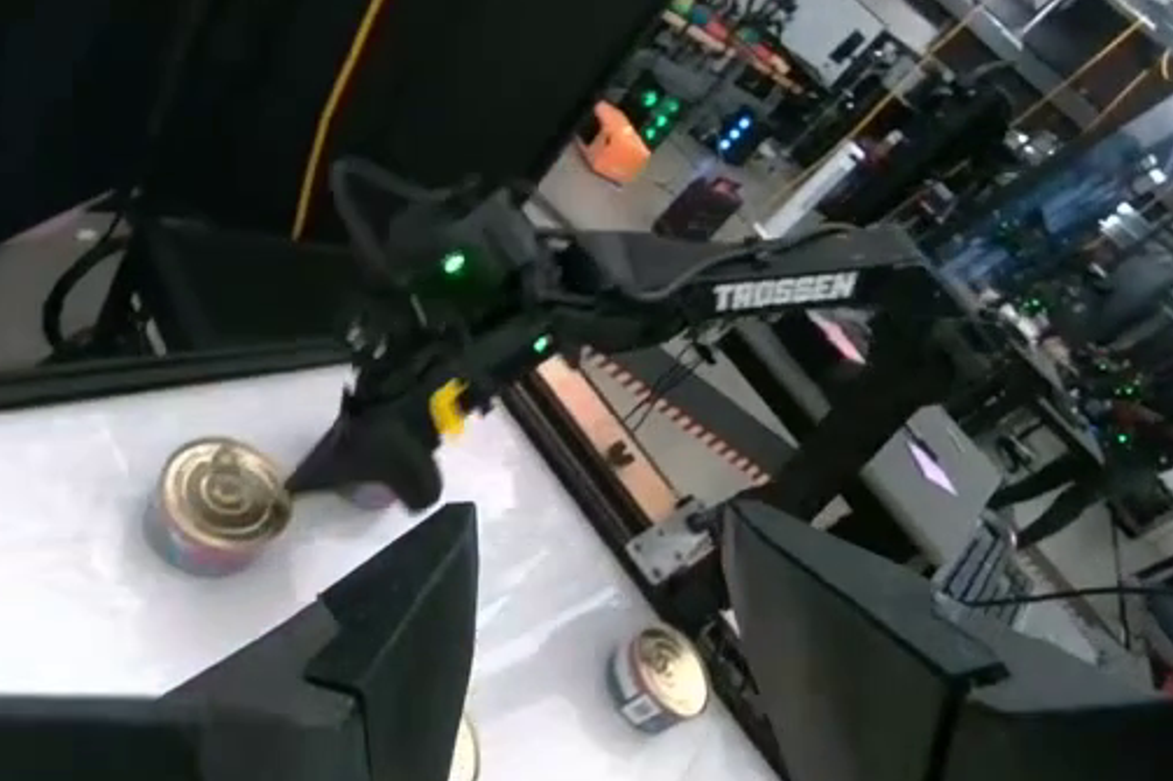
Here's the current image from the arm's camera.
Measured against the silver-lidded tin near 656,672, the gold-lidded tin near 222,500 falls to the left in the image.
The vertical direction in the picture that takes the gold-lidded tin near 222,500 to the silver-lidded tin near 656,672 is down.
